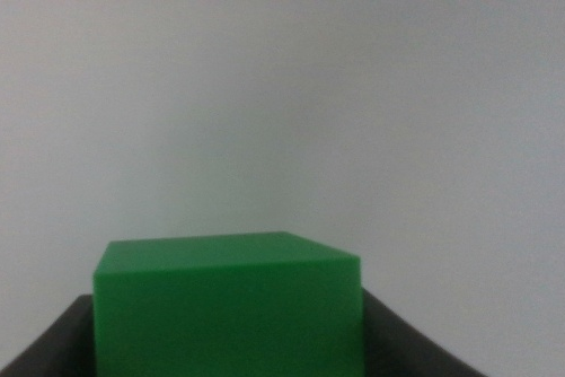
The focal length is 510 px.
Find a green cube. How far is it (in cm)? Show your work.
Pixel: (228, 310)
Edges: (95, 319), (361, 319)
Span in the image = 361 - 95 = 266 px
True span: about 5.3 cm
Distance from the camera = focal length * true span / span in the image = 510 * 5.3 / 266 = 10.2 cm
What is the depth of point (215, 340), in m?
0.102
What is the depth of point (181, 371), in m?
0.101
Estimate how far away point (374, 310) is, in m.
0.103
